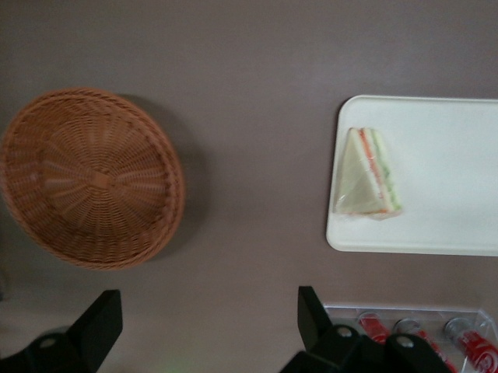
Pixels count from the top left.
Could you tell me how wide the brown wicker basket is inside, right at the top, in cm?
About 27.1 cm
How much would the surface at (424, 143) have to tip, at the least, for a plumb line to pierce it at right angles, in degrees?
About 0°
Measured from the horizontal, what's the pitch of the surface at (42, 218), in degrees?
About 57°
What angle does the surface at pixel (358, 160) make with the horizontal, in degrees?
About 4°
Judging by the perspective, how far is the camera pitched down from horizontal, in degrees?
About 75°
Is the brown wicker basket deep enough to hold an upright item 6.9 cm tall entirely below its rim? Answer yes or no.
No
